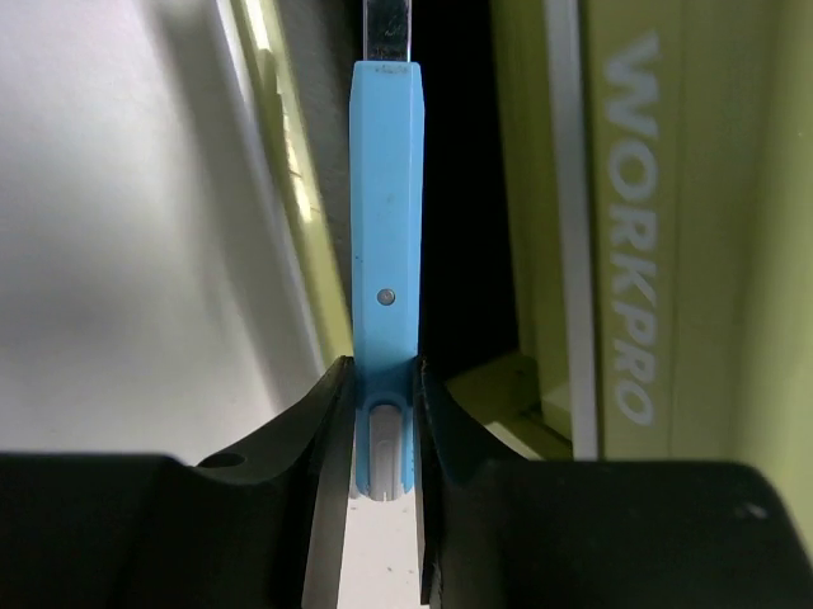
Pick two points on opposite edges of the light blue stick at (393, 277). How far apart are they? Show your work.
Actual size ~ 1.8 cm
Edge pixels: (352, 277), (419, 277)
Size in pixels = 419 - 352 = 67 px
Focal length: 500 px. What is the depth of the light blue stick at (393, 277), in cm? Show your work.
Depth = focal length * actual size / size in pixels = 500 * 1.8 / 67 = 13.4 cm
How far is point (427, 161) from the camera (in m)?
0.269
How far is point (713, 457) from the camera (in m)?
0.159
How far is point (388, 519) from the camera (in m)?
0.363
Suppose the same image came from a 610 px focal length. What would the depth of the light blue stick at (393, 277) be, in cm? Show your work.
Depth = focal length * actual size / size in pixels = 610 * 1.8 / 67 = 16.4 cm
